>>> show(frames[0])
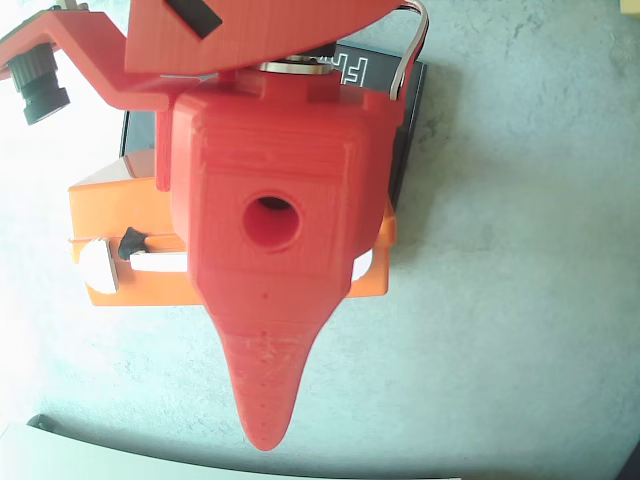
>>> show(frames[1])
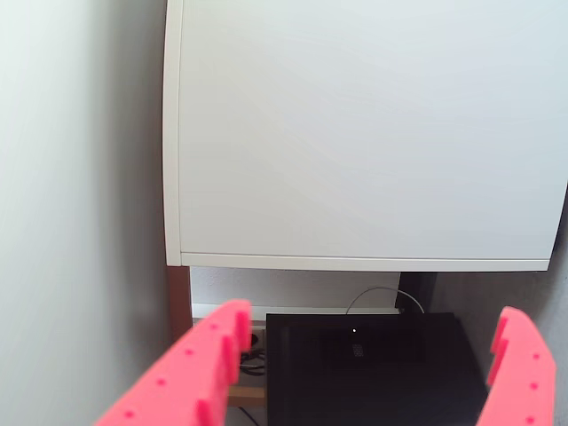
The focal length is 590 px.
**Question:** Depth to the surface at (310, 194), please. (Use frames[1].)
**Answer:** 50.5 centimeters or so.

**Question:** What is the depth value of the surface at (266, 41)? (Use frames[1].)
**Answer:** Looks like 46.2 centimeters.

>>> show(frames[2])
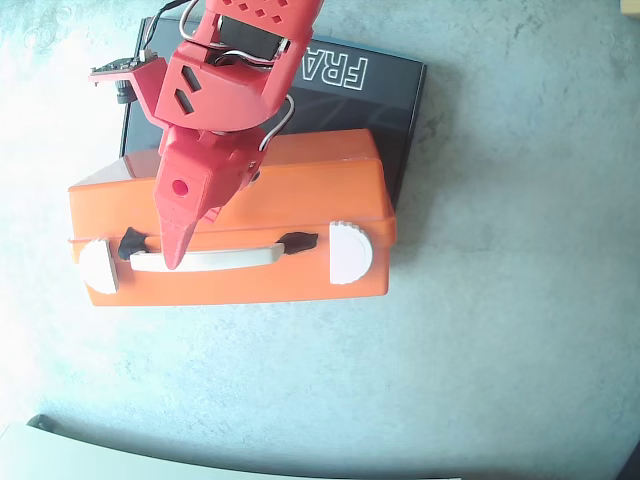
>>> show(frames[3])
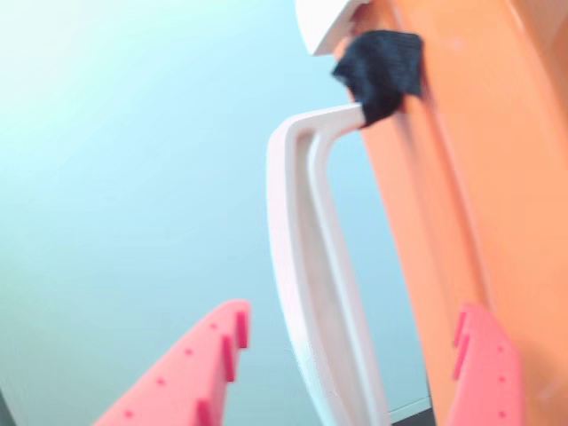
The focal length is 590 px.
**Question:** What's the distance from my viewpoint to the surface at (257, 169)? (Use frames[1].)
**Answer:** The camera is 49.3 centimeters from the surface at (257, 169).

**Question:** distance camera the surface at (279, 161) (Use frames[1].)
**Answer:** I'd estimate 49.2 centimeters.

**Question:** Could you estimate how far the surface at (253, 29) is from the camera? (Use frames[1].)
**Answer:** It's about 45.9 centimeters away.

